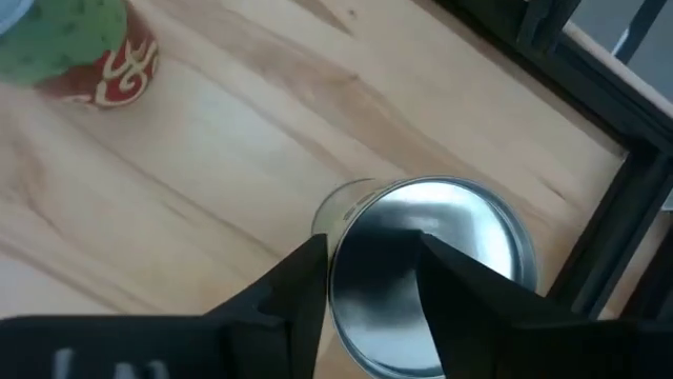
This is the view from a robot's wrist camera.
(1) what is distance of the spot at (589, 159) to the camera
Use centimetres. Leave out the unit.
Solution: 22.0
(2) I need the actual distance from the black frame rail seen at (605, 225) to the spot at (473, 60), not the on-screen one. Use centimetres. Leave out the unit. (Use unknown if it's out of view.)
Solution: 13.5
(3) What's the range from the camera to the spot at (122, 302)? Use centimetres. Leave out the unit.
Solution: 18.9
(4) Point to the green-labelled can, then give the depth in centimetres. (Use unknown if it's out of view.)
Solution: (463, 225), 11.3 cm
